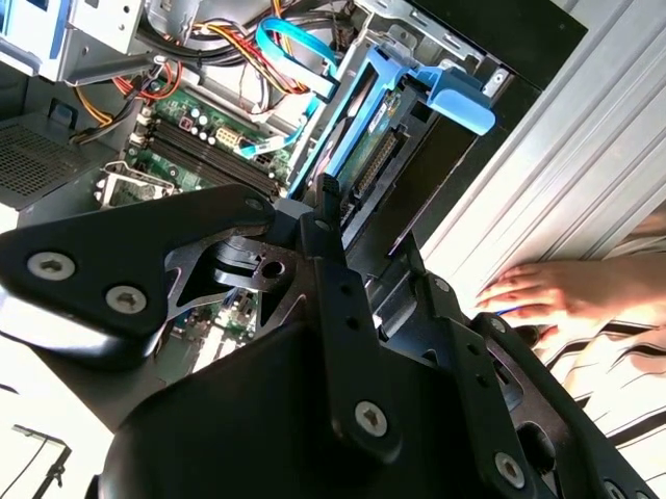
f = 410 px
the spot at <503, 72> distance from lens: 22.9 cm
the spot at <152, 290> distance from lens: 7.2 cm
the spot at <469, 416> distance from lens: 7.6 cm
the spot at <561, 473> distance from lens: 8.8 cm
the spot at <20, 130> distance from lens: 37.0 cm
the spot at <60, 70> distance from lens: 24.6 cm
